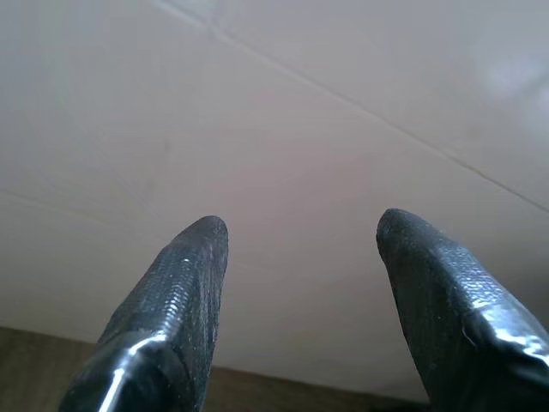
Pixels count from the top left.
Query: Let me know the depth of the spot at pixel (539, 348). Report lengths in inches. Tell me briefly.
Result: The camera sees the spot at pixel (539, 348) at a depth of 2 inches.
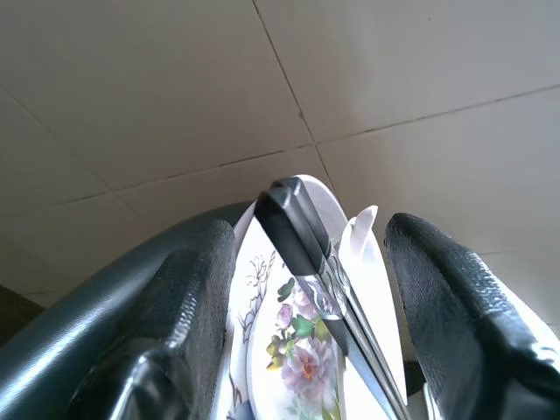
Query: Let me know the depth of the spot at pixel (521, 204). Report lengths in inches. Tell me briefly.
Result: The camera sees the spot at pixel (521, 204) at a depth of 14 inches.
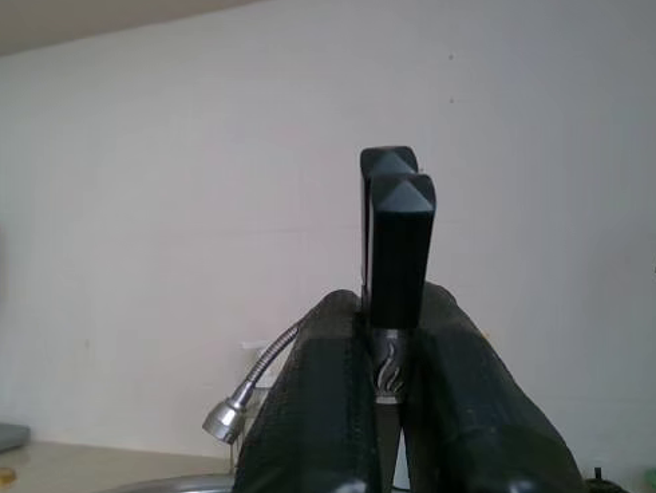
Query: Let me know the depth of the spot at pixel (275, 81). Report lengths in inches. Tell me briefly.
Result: The camera sees the spot at pixel (275, 81) at a depth of 35 inches.
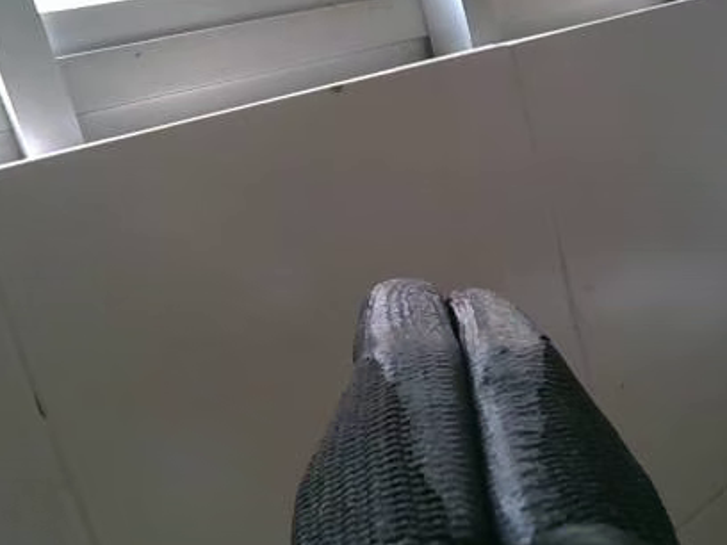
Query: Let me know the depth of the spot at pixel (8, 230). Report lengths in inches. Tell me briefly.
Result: The camera sees the spot at pixel (8, 230) at a depth of 8 inches.
